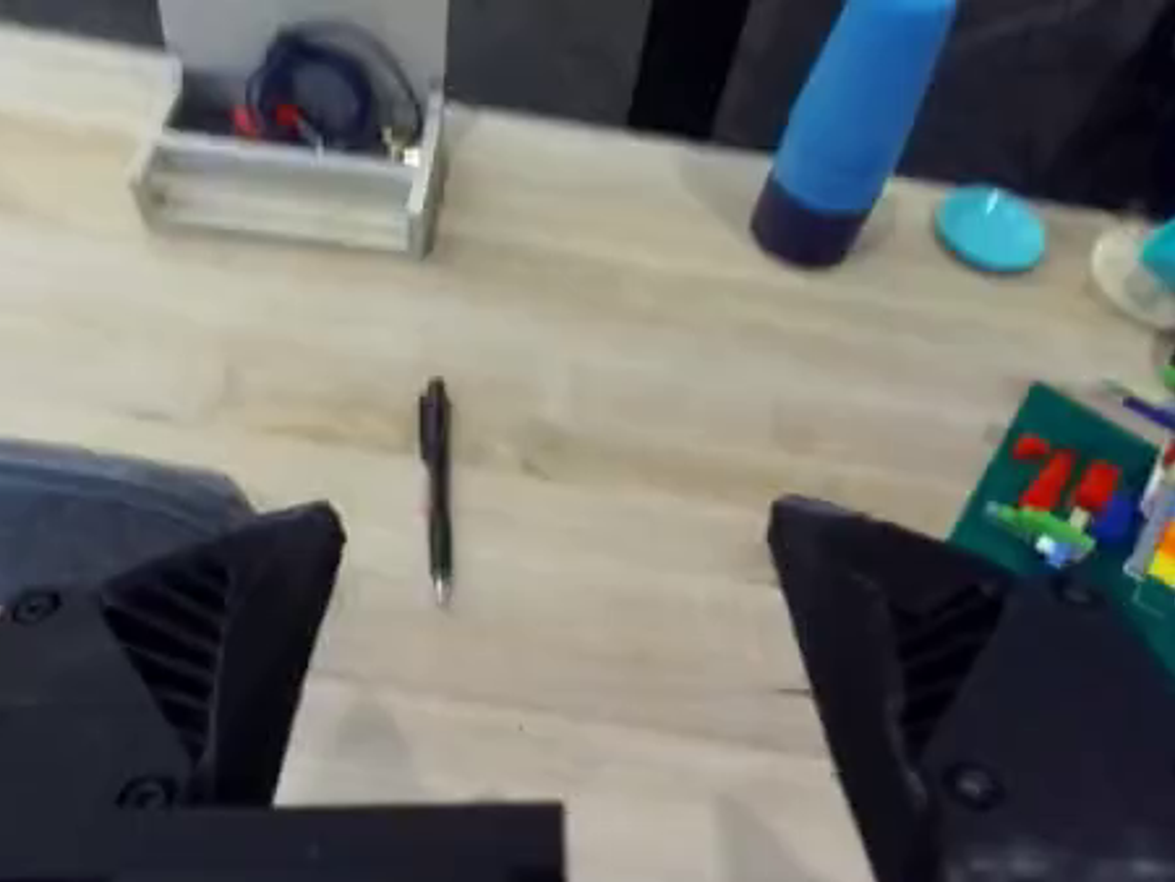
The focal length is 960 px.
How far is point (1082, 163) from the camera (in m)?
2.359
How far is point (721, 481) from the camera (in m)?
0.564
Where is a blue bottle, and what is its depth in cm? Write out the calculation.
Position in the image: (852, 118)
Endpoints: (793, 98), (904, 146)
Size in pixels = √((904 - 793)² + (146 - 98)²) = 121 px
True size ≈ 7.3 cm
Depth = focal length × true size / size in pixels = 960 × 7.3 / 121 = 57.9 cm
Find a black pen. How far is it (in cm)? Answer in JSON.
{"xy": [437, 489], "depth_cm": 53.3}
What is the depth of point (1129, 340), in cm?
66.3
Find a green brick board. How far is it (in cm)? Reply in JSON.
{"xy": [1150, 591], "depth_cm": 48.2}
